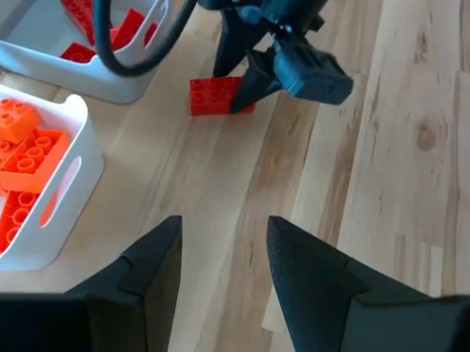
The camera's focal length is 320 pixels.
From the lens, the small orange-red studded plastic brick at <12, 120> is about 26.7 cm away.
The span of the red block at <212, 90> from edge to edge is 4.1 cm.
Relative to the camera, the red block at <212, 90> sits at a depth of 31.4 cm.
